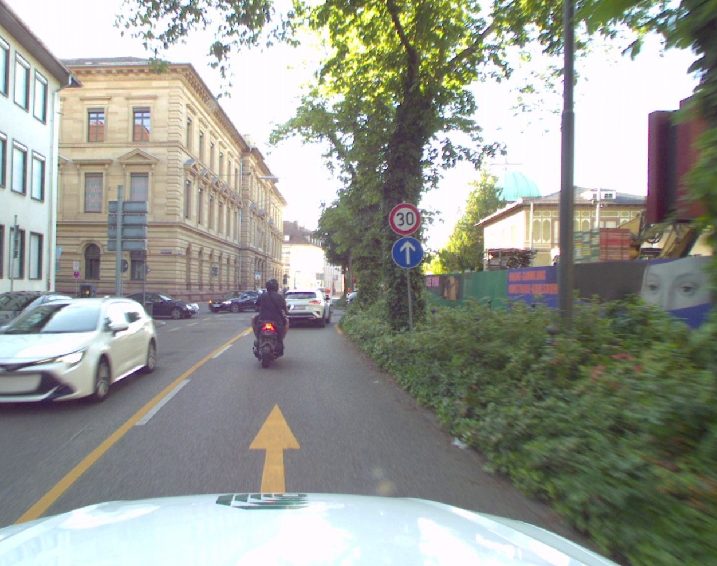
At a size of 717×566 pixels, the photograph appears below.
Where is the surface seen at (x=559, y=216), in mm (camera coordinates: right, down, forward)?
(2396, -812, 7503)

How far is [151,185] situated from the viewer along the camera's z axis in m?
35.9

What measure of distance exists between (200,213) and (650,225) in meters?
42.0

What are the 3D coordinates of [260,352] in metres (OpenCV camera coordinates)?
(-1.89, 1.29, 10.24)

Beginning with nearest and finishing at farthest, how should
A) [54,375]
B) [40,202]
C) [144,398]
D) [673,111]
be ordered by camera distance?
[673,111]
[54,375]
[144,398]
[40,202]

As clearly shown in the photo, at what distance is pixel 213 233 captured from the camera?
151ft

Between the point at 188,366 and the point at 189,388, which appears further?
the point at 188,366

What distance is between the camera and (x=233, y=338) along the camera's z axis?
1634cm

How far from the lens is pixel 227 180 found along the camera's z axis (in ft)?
169

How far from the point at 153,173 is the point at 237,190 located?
21141 millimetres

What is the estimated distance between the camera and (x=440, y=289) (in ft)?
70.8

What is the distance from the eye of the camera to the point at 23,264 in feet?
68.4

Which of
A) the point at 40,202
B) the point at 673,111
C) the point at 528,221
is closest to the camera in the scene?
the point at 673,111

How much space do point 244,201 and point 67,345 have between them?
52778 mm

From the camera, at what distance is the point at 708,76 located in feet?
11.6

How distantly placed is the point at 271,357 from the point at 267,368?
0.45 m

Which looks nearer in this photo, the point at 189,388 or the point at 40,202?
the point at 189,388

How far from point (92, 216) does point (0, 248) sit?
57.0ft

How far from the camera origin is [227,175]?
51.5 m

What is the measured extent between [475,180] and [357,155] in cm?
6670

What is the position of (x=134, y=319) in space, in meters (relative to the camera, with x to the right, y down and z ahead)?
(-3.95, 0.63, 9.20)

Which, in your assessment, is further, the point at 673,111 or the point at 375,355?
the point at 375,355

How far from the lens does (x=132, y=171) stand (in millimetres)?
35808
